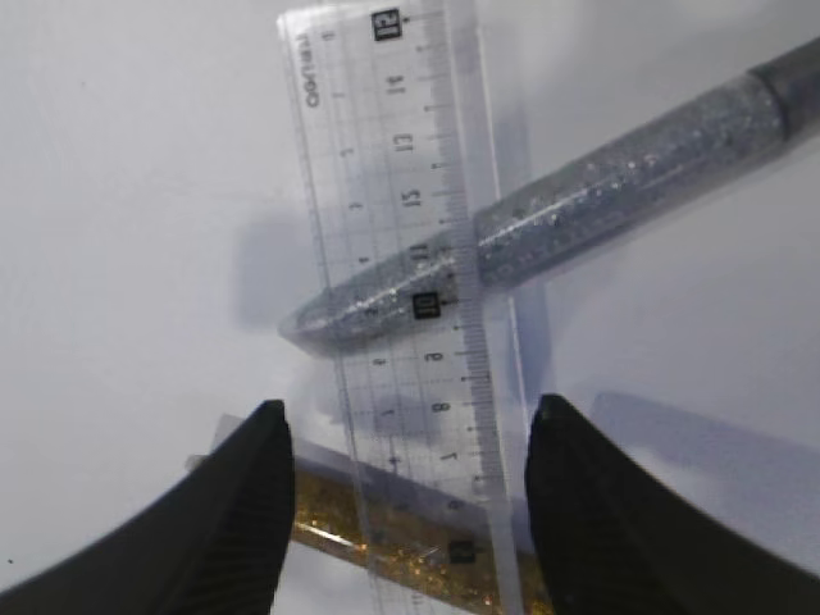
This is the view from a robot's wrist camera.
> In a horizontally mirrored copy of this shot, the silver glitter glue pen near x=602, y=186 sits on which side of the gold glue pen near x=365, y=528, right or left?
left
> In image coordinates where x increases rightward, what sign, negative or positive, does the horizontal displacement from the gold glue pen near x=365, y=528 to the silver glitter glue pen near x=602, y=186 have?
positive
